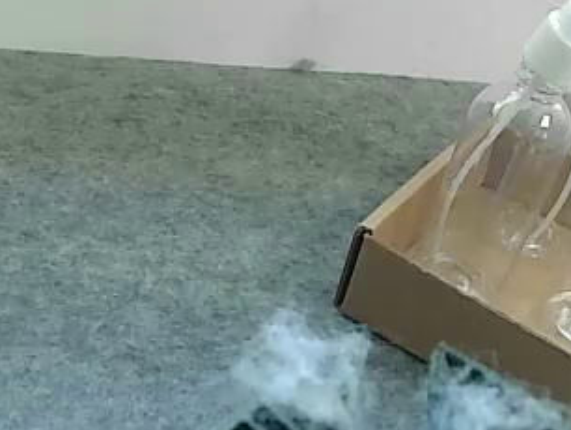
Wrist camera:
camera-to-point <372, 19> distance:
50.6cm.
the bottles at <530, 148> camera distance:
31.7cm.
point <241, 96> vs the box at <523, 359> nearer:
The box at <523, 359>.
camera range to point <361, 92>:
51.3cm.
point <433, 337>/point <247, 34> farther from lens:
Point <247, 34>.
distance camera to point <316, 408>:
11.7cm.
